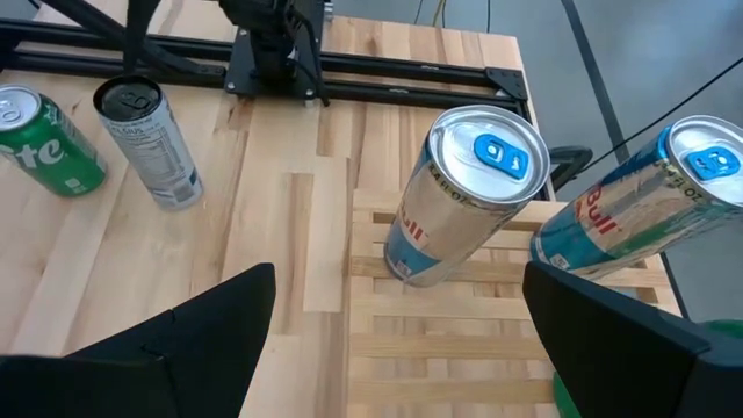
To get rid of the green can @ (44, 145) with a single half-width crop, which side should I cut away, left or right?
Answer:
left
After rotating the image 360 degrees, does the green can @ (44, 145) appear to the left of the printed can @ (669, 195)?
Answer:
yes
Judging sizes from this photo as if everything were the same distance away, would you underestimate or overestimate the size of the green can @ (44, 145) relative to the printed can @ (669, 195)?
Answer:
underestimate
